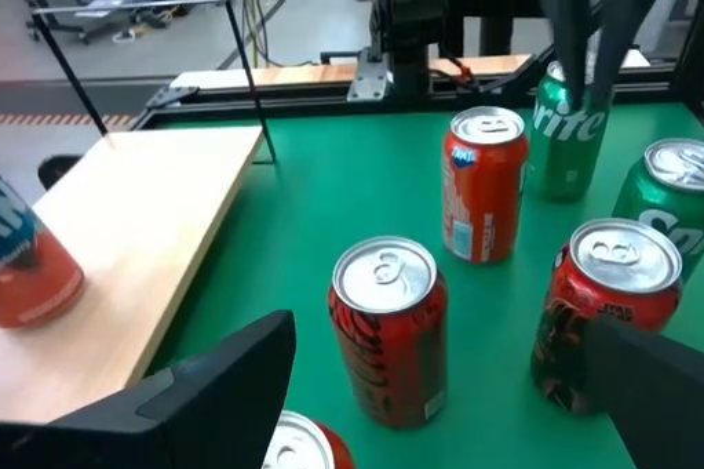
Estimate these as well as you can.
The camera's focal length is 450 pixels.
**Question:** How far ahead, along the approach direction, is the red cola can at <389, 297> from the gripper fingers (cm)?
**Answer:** Around 10.4 cm.

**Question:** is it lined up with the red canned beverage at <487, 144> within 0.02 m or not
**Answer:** No.

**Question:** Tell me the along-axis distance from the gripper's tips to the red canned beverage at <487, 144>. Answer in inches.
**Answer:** Around 8.9 in.

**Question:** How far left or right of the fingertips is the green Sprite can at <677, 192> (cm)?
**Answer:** Right by 15.6 cm.

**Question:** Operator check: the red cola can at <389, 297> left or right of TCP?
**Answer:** Left.

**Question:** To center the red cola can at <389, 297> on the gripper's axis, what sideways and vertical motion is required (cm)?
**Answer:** Left by 1.6 cm, down by 4.1 cm.

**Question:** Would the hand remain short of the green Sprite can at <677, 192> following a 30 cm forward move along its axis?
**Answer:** No.

